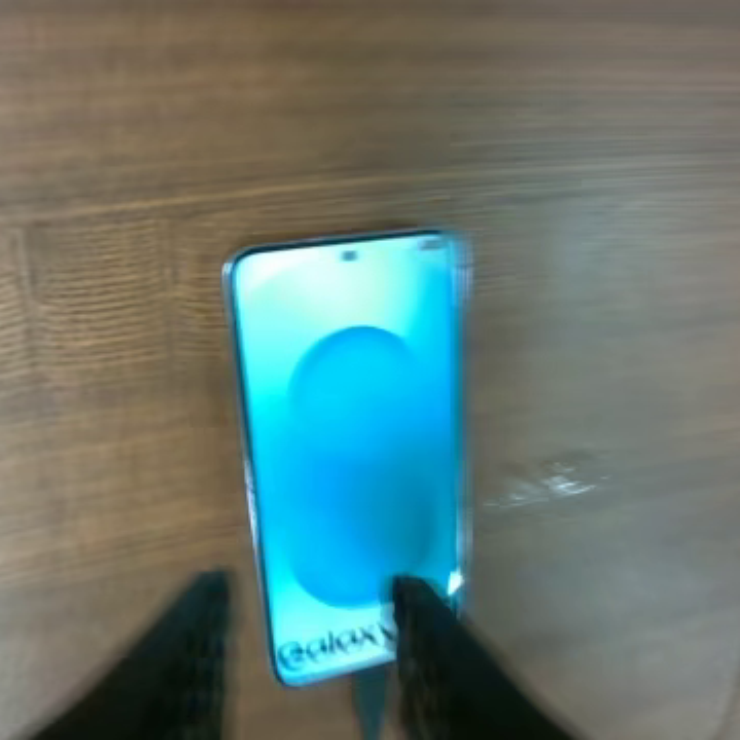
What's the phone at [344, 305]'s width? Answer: 0.070 m
